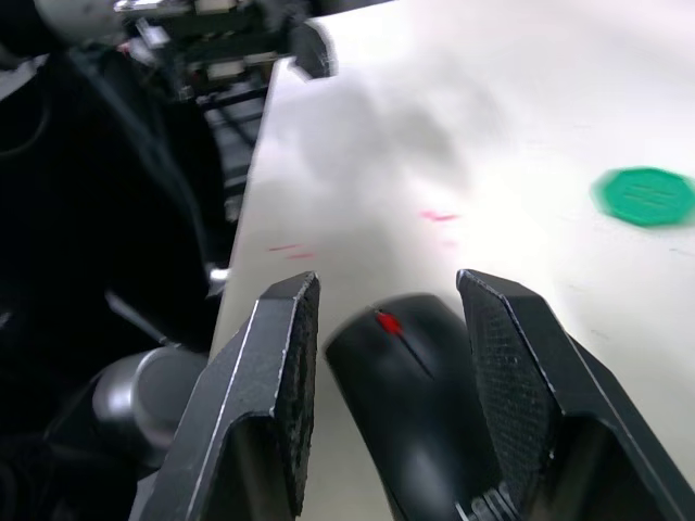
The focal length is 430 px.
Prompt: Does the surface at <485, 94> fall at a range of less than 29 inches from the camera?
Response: Yes

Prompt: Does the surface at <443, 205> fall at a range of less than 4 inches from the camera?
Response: No

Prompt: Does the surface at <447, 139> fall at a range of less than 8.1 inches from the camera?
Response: No

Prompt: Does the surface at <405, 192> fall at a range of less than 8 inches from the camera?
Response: No

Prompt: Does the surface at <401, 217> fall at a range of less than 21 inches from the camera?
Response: Yes

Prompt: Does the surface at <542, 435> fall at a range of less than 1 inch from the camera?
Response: No

